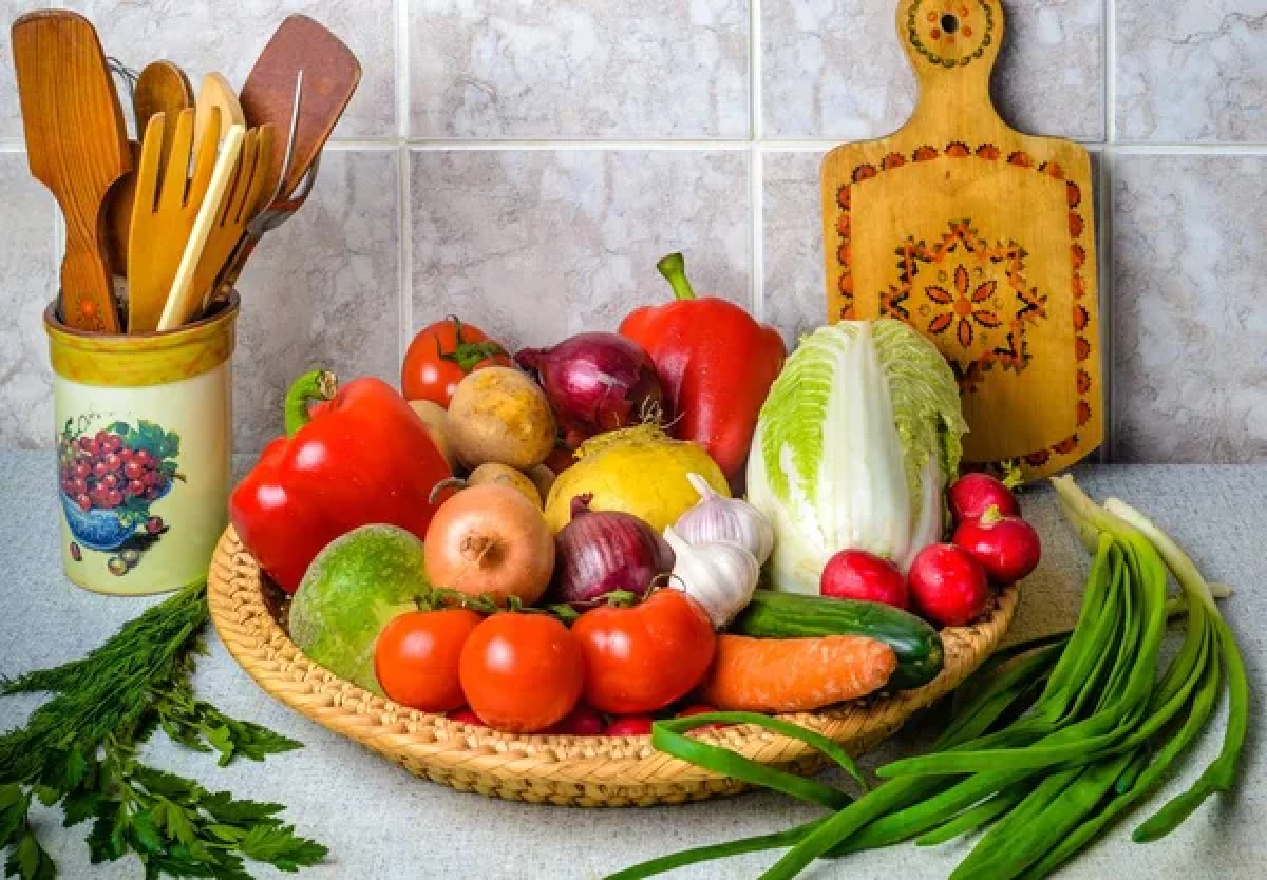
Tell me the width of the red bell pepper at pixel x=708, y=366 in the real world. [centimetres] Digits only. 8.0
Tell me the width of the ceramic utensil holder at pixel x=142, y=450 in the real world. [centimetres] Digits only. 10.0
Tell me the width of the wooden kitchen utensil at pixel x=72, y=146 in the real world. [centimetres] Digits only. 5.3
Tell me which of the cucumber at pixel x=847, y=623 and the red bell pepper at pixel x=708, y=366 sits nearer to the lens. cucumber
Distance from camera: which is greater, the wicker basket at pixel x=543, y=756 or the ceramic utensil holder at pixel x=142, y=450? ceramic utensil holder
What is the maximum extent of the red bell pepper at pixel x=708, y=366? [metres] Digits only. 0.150
